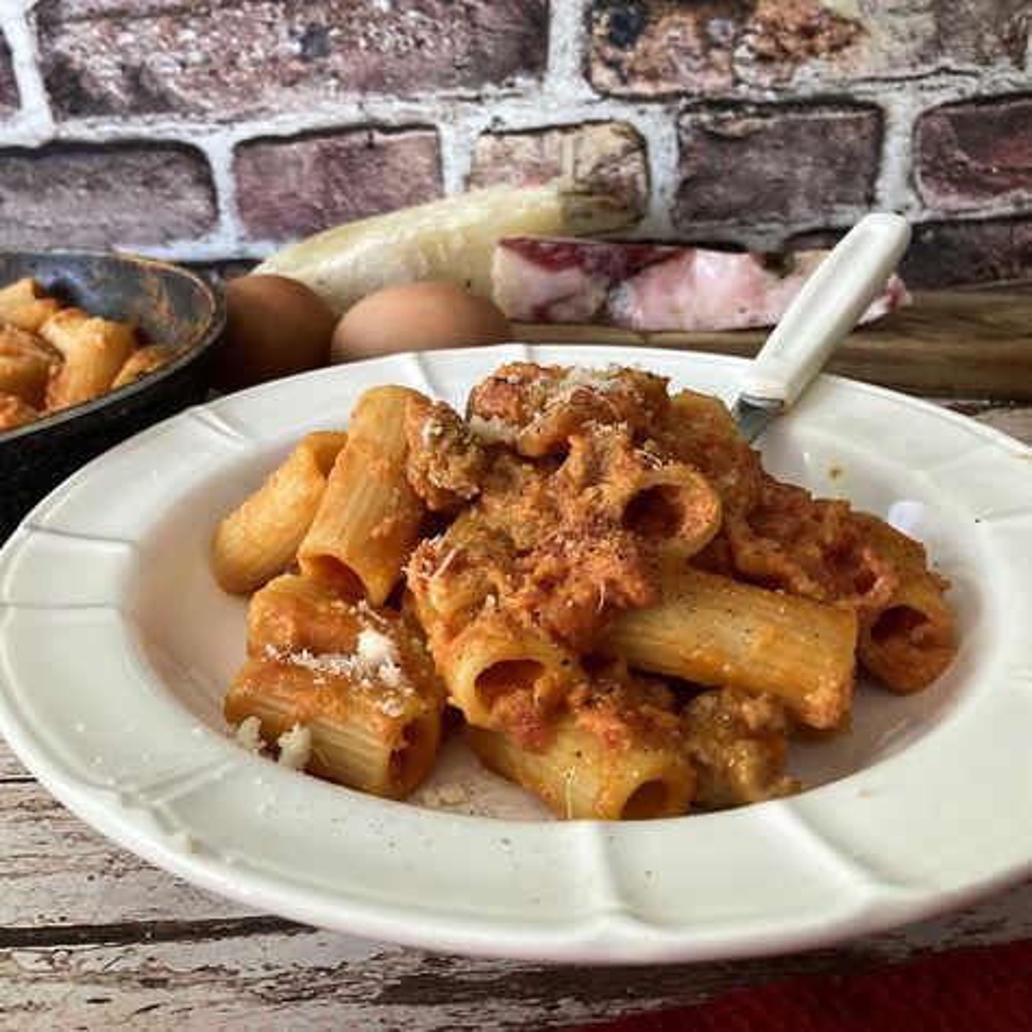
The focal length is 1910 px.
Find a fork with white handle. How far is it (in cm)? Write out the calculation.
Pixel: (819, 318)
Edge pixels: (739, 430), (898, 216)
Apparent span = √((898 − 739)² + (430 − 216)²) = 267 px
Physical span ≈ 7.3 cm
Distance = focal length × physical span / apparent span = 1910 × 7.3 / 267 = 52.2 cm
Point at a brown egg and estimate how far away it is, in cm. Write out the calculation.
Pixel: (416, 323)
Edge pixels: (334, 332), (501, 314)
Apparent span = √((501 − 334)² + (332 − 314)²) = 168 px
Physical span ≈ 5.2 cm
Distance = focal length × physical span / apparent span = 1910 × 5.2 / 168 = 59.1 cm
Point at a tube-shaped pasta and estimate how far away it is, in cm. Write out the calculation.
Pixel: (745, 643)
Edge pixels: (617, 615), (852, 669)
Apparent span = √((852 − 617)² + (669 − 615)²) = 241 px
Physical span ≈ 5.2 cm
Distance = focal length × physical span / apparent span = 1910 × 5.2 / 241 = 41.2 cm
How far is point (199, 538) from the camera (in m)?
0.479
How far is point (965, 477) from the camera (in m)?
0.474
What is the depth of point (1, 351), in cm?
55.6
